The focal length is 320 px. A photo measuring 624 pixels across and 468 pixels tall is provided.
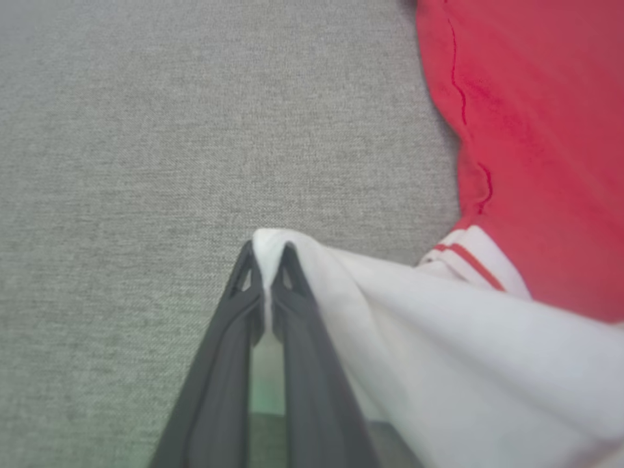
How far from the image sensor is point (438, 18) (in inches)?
7.12

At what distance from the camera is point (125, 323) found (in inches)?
4.10

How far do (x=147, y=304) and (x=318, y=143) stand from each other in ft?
0.311

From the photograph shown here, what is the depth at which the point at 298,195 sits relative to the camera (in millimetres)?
127

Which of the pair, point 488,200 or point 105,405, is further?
point 488,200

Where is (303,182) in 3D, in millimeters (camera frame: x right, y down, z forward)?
(-4, -21, 130)

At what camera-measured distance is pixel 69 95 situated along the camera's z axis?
0.160m

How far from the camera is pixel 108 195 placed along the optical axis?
12.7 cm

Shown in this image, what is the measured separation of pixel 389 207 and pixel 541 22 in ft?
0.505

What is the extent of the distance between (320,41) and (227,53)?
0.055 m

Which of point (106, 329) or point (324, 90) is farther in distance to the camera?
point (324, 90)

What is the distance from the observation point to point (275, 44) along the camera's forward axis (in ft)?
0.593

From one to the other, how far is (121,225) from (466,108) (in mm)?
156

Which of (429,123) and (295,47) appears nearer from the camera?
(429,123)

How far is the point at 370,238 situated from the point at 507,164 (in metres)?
0.064

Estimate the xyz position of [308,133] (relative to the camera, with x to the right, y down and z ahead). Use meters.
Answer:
(-0.002, -0.046, 0.143)

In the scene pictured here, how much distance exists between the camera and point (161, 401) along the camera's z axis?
0.312 ft

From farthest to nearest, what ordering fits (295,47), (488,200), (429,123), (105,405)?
(295,47) → (429,123) → (488,200) → (105,405)

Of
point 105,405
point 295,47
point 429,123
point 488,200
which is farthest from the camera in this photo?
point 295,47

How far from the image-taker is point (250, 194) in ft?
0.418

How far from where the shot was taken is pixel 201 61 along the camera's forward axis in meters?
0.173

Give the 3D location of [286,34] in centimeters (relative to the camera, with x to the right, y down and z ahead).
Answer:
(-1.5, -12.1, 18.6)

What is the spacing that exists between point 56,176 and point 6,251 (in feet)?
0.126
